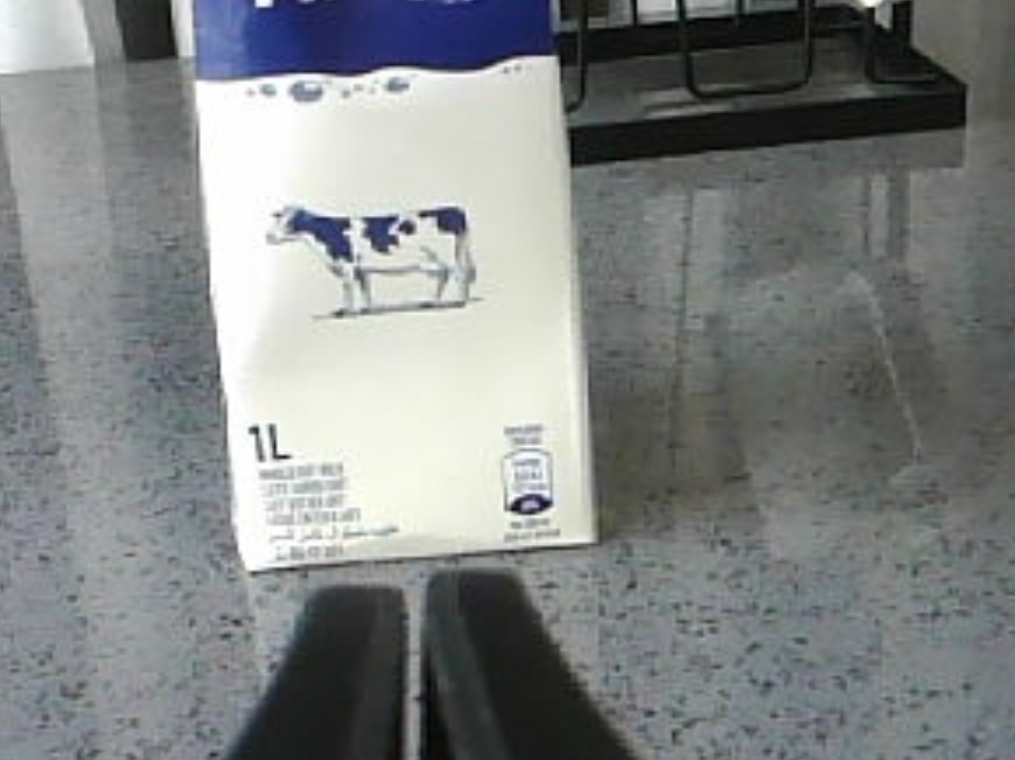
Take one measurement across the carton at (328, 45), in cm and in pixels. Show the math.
True size ≈ 6.5 cm
Edges: (195, 56), (555, 28)
Apparent size = √((555 - 195)² + (56 - 28)²) = 361 px
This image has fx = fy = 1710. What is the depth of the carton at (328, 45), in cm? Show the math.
Depth = focal length · true size / apparent size = 1710 · 6.5 / 361 = 30.8 cm
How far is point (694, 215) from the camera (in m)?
0.528
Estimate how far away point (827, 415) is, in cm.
40.0
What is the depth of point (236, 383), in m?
0.335
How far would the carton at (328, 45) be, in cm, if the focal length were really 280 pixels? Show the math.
Depth = focal length · true size / apparent size = 280 · 6.5 / 361 = 5.0 cm
